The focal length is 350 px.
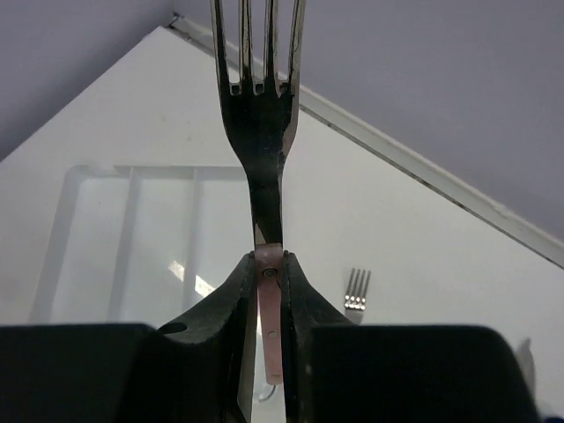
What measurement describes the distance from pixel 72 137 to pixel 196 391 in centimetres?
53.4

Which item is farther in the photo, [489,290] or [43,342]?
[489,290]

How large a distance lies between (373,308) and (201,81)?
0.404m

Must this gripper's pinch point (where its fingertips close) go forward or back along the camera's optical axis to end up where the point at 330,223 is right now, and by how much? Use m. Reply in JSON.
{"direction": "forward", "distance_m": 0.305}

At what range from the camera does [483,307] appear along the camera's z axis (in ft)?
1.401

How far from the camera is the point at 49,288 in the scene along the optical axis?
0.408 m

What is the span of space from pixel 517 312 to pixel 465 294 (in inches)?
2.62

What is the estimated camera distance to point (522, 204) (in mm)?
461

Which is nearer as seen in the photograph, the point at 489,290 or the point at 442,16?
the point at 442,16

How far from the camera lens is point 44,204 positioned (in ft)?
1.455

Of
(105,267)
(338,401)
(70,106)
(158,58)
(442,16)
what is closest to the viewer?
(338,401)

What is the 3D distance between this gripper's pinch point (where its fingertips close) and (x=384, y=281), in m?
0.318

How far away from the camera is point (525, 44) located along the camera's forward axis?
1.011 feet

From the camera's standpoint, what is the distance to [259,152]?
4.77 inches

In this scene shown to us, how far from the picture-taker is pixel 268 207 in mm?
130

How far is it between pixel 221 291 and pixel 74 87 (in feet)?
1.831

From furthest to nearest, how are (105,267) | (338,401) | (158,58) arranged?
(158,58), (105,267), (338,401)

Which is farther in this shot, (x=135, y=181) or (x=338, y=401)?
(x=135, y=181)

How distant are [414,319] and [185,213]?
312 mm

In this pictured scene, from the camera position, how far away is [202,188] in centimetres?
45.7

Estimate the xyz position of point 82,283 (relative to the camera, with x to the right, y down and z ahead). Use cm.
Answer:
(-24.0, 8.3, 41.2)

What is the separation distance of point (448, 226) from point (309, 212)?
0.187 m

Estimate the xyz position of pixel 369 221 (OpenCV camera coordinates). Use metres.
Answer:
(0.113, 0.010, 0.458)

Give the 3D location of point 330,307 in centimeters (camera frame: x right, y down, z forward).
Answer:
(1.2, 2.3, 8.7)

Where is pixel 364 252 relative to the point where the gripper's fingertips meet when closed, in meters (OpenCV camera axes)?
(0.108, 0.030, 0.294)

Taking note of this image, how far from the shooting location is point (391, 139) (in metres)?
0.510

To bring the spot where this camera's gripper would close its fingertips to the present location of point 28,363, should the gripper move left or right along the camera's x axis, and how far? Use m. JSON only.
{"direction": "left", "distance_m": 0.018}
